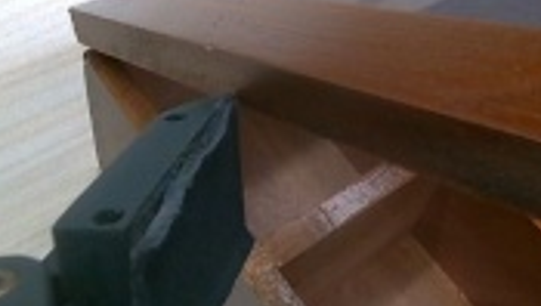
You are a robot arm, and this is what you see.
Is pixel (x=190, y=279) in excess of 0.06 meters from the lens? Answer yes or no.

Yes

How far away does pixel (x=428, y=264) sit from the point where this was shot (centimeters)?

19.6 centimeters or so.

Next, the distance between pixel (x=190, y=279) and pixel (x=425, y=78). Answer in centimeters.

approx 3.6 centimeters

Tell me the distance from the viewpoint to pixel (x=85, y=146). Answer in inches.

It's about 8.3 inches away.

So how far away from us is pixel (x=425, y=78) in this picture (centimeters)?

About 7.6 centimeters.

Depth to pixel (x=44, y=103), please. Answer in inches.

8.5 inches, roughly.

